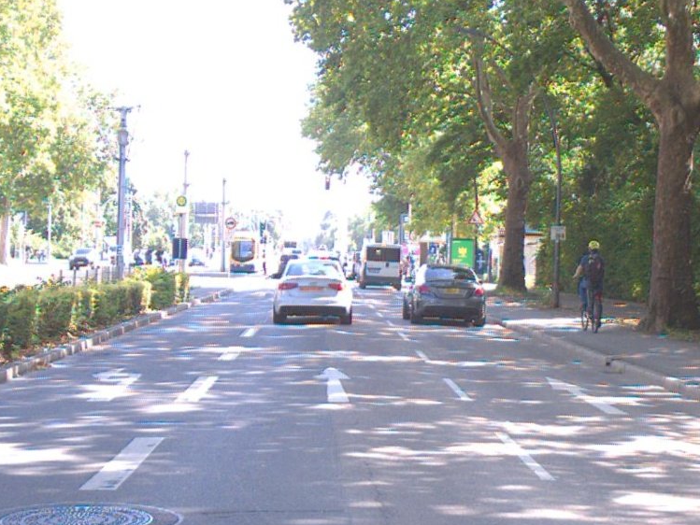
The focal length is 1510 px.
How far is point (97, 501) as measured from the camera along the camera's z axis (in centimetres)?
916

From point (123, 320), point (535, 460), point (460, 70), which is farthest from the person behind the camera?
point (460, 70)

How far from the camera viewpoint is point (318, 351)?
23.5 metres

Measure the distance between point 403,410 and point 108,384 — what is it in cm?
430

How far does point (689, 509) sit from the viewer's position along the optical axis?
940 centimetres

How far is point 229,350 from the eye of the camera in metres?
23.4

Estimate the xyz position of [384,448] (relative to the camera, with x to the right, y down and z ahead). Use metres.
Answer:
(0.27, 1.40, 11.86)

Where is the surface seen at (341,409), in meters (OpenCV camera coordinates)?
(-0.08, 1.37, 14.71)

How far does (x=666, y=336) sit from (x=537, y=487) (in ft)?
58.7

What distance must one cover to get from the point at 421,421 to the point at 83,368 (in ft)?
24.0

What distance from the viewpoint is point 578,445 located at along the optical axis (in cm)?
1274

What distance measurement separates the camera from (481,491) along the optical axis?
32.1 ft

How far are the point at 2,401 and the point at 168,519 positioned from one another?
7565mm

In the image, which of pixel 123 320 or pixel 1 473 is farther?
pixel 123 320

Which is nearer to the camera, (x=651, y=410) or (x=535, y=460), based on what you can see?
(x=535, y=460)

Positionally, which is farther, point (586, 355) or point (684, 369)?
point (586, 355)

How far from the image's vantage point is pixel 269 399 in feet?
51.8

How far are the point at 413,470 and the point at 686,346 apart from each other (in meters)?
15.2

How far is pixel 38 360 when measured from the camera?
67.7 ft

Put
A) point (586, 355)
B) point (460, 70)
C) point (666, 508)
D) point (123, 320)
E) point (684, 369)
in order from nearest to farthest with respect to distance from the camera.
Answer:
point (666, 508) → point (684, 369) → point (586, 355) → point (123, 320) → point (460, 70)

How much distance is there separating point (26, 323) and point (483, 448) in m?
11.6

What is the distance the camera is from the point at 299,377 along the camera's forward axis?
60.2 feet

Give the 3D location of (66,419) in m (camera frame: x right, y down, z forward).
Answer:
(-2.59, 1.38, 13.90)
